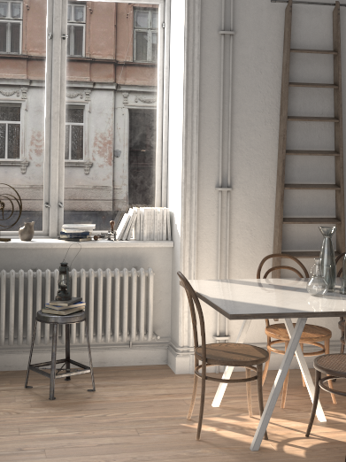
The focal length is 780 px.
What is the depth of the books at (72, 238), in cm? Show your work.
Edge pixels: (58, 238), (91, 238)
Real size ≈ 24.9 cm
Size in pixels = 91 − 58 = 33 px
Depth = focal length × real size ÷ size in pixels = 780 × 24.9 ÷ 33 = 588.5 cm
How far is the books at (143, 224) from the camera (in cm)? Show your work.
Edge pixels: (144, 207), (142, 240)
Real size ≈ 25.3 cm
Size in pixels = √((144 − 142)² + (240 − 207)²) = 33 px
Depth = focal length × real size ÷ size in pixels = 780 × 25.3 ÷ 33 = 598.0 cm
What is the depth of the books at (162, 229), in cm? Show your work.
Edge pixels: (161, 208), (160, 240)
Real size ≈ 24.9 cm
Size in pixels = √((161 − 160)² + (240 − 208)²) = 32 px
Depth = focal length × real size ÷ size in pixels = 780 × 24.9 ÷ 32 = 606.9 cm
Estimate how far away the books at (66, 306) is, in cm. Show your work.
Edge pixels: (42, 309), (85, 306)
Real size ≈ 29.5 cm
Size in pixels = √((85 − 42)² + (309 − 306)²) = 43 px
Depth = focal length × real size ÷ size in pixels = 780 × 29.5 ÷ 43 = 535.1 cm
